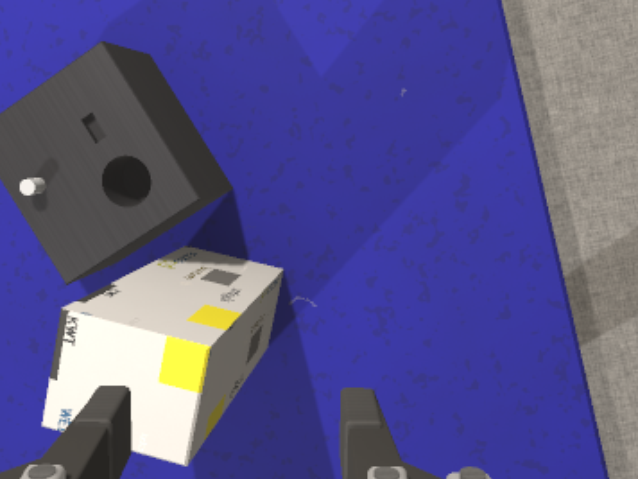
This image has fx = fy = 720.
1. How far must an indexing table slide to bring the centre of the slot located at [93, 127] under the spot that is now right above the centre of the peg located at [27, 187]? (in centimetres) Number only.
3
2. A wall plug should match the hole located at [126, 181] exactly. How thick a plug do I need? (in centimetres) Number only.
2
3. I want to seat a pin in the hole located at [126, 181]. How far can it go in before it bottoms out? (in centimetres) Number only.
2
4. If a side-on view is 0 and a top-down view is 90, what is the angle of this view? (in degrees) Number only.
79
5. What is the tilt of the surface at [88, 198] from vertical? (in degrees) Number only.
90
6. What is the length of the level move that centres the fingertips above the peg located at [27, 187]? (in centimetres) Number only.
11
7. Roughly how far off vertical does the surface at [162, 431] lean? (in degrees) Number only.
90
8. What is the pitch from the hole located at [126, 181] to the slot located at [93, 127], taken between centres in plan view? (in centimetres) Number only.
2
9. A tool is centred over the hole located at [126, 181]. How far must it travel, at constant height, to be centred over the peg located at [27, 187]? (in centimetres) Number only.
3
